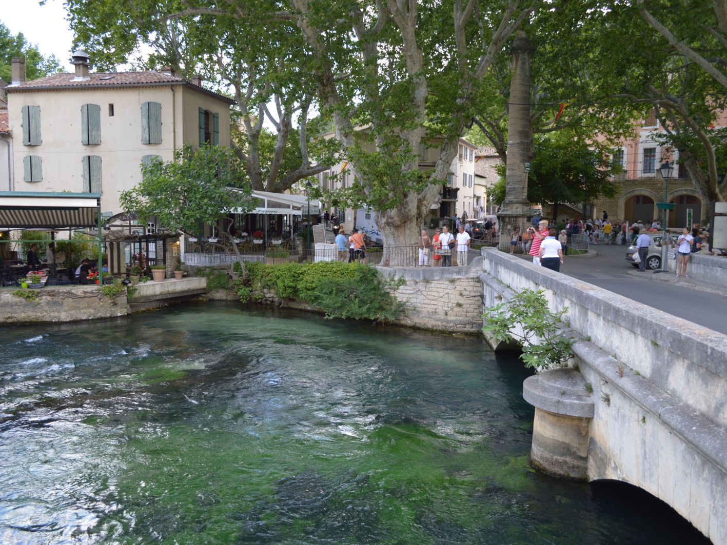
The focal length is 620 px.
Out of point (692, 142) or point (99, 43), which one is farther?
point (692, 142)

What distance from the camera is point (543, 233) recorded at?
1474cm

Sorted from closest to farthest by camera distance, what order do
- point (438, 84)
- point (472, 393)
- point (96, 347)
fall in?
point (472, 393)
point (96, 347)
point (438, 84)

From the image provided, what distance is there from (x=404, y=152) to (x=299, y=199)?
9701 millimetres

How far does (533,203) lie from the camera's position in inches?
1336

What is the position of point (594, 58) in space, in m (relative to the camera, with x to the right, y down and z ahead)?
(9.84, -9.15, 26.65)

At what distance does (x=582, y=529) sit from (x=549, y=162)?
28421 millimetres

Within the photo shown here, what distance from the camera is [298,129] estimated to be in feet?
139

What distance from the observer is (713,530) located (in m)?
4.93

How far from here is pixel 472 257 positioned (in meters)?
22.6

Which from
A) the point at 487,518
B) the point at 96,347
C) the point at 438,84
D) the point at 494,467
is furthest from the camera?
the point at 438,84

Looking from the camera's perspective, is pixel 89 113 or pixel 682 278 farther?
pixel 89 113

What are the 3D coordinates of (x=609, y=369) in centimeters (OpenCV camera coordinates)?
(273, 108, 695)

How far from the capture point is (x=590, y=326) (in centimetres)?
809

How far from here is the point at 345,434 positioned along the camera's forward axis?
10.6 meters

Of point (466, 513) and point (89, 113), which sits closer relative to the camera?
point (466, 513)

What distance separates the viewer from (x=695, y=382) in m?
5.43

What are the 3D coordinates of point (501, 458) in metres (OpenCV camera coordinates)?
(2.09, 2.82, 9.46)

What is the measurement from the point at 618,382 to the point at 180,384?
9.73 m

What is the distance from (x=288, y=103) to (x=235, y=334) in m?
8.65

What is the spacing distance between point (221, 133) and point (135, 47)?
7.69m

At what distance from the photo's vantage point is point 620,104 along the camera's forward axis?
1090 inches

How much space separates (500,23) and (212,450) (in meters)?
17.6
